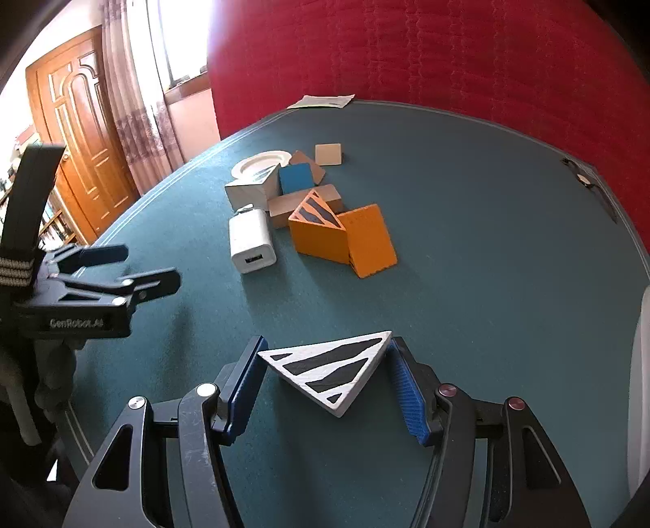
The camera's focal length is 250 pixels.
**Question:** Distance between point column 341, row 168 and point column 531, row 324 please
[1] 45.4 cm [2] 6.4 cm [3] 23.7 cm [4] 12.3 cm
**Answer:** 3

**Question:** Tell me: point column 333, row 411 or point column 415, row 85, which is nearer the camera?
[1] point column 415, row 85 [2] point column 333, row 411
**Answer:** 2

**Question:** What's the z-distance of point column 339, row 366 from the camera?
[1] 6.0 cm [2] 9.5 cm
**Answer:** 2

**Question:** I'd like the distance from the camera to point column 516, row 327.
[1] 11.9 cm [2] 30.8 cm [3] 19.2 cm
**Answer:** 1

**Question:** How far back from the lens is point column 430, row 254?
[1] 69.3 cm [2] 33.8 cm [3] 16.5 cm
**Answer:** 3

